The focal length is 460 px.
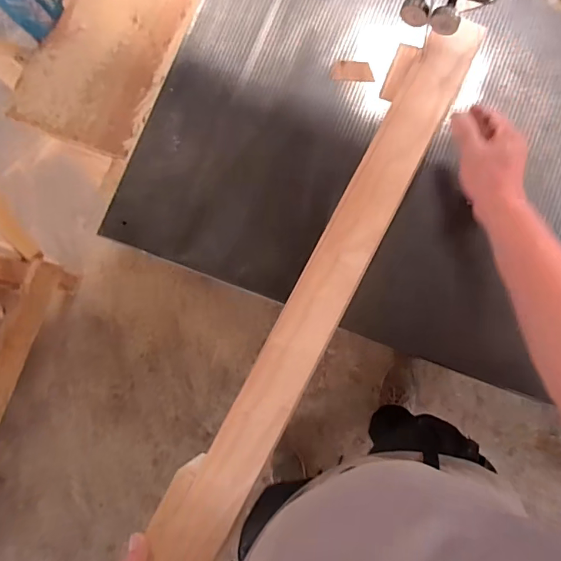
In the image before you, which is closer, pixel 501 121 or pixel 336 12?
pixel 501 121

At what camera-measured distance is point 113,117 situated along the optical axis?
2.187 feet

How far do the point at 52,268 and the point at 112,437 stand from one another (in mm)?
555

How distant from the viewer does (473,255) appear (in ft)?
1.771

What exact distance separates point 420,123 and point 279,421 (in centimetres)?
37.3

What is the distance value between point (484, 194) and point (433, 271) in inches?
4.53

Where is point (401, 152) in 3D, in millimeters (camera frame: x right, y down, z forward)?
(140, -147, 509)

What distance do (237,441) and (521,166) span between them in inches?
16.76

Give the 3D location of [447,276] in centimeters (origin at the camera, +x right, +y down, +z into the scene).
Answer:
(20.4, -0.5, 53.7)

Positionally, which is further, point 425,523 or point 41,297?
point 41,297

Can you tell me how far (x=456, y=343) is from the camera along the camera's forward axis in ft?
1.687

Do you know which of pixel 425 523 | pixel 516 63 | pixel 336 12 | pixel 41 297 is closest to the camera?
pixel 425 523

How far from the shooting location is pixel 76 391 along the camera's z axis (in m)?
1.555

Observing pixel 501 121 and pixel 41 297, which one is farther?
pixel 41 297

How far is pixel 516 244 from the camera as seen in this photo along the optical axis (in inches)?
16.84

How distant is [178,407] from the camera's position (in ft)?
4.859

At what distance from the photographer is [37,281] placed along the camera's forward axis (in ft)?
4.537

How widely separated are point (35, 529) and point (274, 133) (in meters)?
1.523

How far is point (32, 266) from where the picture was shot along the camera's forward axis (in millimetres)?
1364

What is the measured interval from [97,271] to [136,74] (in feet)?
3.409

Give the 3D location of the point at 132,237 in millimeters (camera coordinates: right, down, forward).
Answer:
(-192, -57, 631)

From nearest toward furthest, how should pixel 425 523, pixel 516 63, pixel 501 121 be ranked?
pixel 425 523
pixel 501 121
pixel 516 63

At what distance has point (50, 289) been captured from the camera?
1411mm
